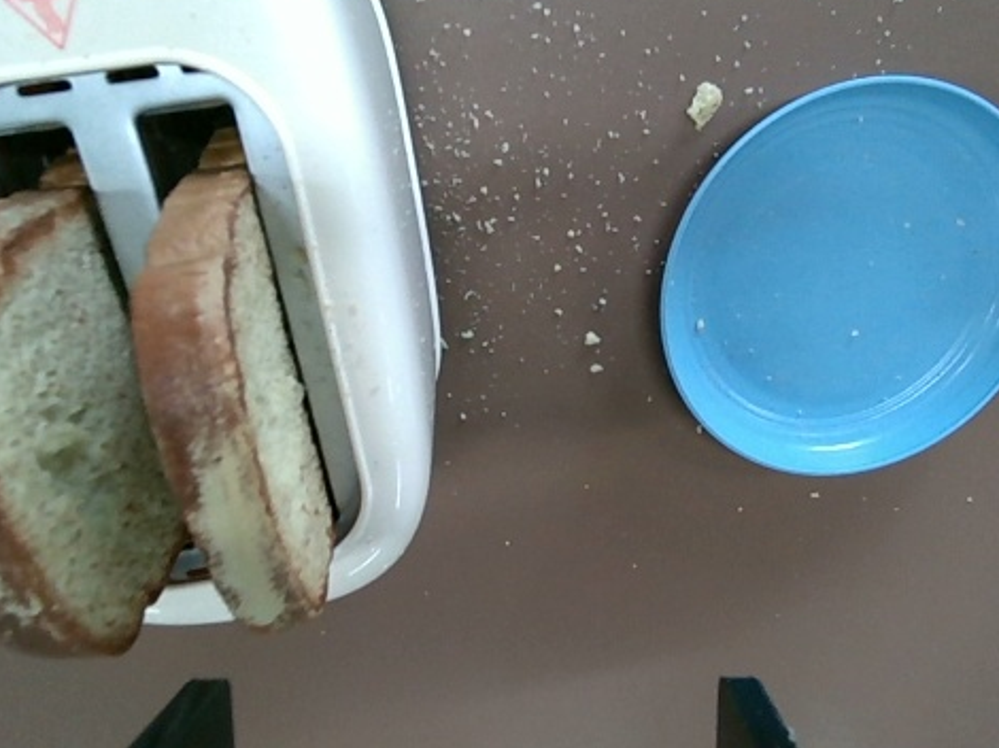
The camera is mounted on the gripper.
Input: If the left and right halves of the photo were swapped, would the blue plate located at (859, 275) end up in the right half?
Output: no
Input: If the hand sits mid-frame, which side of it, left or right, has more room to spare because of the blue plate located at (859, 275)?
Output: left
